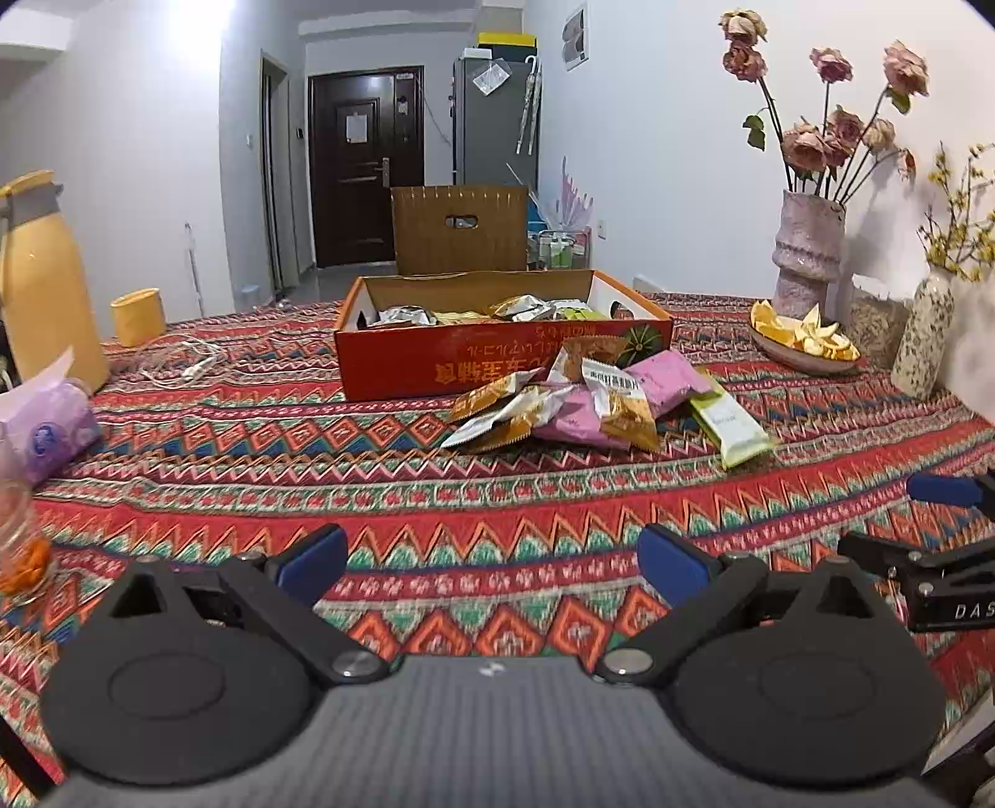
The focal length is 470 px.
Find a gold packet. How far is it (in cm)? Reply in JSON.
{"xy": [485, 396], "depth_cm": 36.9}
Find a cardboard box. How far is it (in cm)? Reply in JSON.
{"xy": [433, 360], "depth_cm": 41.4}
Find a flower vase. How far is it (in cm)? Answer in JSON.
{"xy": [809, 237], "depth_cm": 60.9}
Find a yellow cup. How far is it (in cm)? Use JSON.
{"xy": [140, 321], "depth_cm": 58.7}
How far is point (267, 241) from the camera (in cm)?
309.5
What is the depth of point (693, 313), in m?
0.70
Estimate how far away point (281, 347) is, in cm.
55.0
